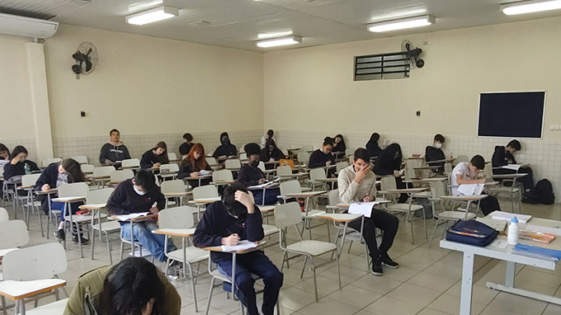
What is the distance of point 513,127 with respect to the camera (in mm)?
8520

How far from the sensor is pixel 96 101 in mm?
9295

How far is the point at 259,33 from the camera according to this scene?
9.91 meters

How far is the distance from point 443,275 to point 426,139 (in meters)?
5.63

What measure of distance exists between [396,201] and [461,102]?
11.3ft

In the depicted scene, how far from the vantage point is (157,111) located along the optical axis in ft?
33.9

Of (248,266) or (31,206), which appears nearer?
(248,266)

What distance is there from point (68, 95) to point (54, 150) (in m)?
1.12

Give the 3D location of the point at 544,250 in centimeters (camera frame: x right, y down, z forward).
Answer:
(172, 61, 278)

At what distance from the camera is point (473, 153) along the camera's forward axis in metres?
9.03

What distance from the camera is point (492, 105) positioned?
8.76m

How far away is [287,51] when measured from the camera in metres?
12.3

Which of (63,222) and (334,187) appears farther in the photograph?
(334,187)

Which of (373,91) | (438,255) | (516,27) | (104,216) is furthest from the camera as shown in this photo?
(373,91)

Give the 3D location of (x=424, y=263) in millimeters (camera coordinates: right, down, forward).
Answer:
(1647, 1215, 4915)

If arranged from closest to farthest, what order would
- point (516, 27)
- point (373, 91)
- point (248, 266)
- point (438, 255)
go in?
point (248, 266)
point (438, 255)
point (516, 27)
point (373, 91)

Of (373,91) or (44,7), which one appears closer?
(44,7)

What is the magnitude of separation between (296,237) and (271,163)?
3479 millimetres

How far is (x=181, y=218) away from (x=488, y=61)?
7.30m

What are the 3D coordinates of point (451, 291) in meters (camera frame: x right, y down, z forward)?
(1.64, 1.28, 4.09)

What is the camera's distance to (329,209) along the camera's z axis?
512 centimetres

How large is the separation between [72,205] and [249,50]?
763cm

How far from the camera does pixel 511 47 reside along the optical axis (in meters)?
8.48
